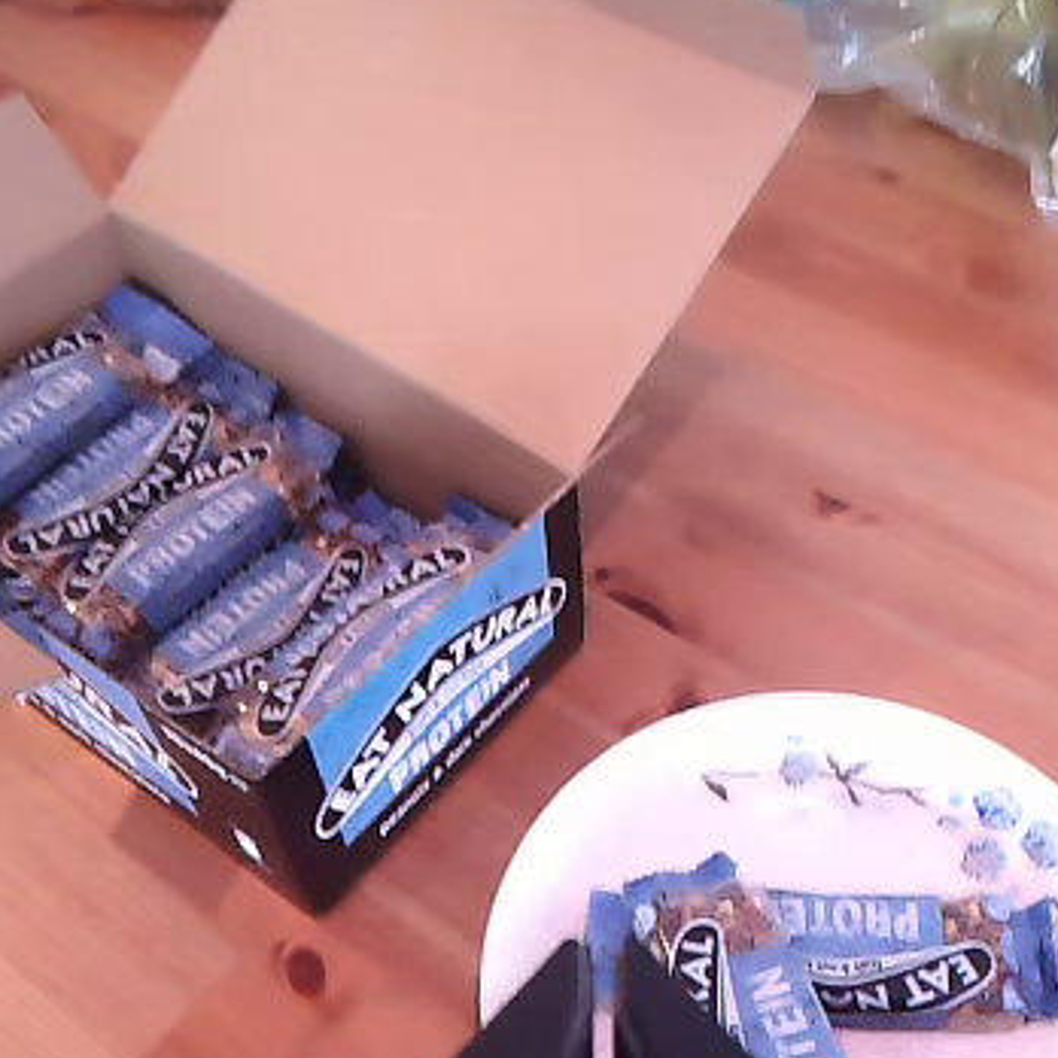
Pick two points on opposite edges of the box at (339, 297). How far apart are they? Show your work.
Physical size ≈ 26.2 cm
Edge pixels: (199, 63), (558, 663)
Apparent size = √((558 - 199)² + (663 - 63)²) = 699 px
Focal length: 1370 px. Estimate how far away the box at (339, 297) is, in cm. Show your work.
Distance from the camera = focal length × physical size / apparent size = 1370 × 26.2 / 699 = 51.4 cm
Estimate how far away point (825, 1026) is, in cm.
36.4
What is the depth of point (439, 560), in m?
0.450
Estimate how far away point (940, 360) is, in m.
0.590
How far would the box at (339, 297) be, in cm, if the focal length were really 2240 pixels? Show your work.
Distance from the camera = focal length × physical size / apparent size = 2240 × 26.2 / 699 = 84.0 cm
